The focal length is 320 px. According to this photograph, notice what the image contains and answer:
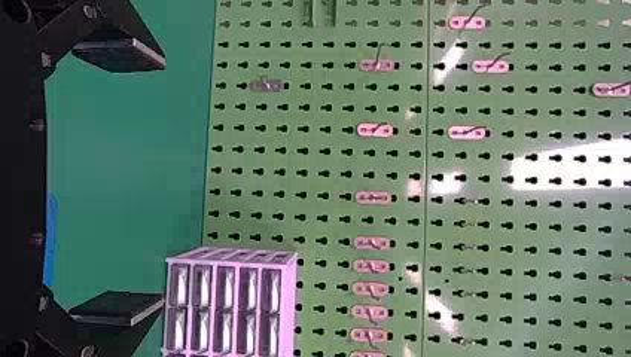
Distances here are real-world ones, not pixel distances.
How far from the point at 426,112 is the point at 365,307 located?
1.473 ft

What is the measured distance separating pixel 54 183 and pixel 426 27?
741mm

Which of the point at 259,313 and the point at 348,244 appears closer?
the point at 259,313

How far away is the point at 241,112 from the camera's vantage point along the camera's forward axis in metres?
0.738

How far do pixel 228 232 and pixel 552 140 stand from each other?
73.9 centimetres

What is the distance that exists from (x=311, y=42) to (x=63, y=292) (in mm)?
651

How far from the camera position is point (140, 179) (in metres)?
0.501

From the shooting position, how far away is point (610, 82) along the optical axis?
2.250 feet

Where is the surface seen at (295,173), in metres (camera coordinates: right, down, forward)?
(-0.043, -0.017, 0.721)

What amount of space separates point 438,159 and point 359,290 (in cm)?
33.4

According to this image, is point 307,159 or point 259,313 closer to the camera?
point 259,313

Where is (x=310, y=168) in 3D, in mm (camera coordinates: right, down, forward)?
(-10, -27, 721)

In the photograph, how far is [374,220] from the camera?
0.704 metres

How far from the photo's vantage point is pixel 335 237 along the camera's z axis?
710mm

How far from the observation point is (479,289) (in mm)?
683

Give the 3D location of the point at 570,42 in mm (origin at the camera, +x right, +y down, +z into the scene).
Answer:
(560, -303, 696)

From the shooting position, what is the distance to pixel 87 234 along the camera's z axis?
1.292ft

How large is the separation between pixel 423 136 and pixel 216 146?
46.7cm

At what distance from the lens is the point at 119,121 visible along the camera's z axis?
0.448 meters

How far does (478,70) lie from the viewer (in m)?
0.706
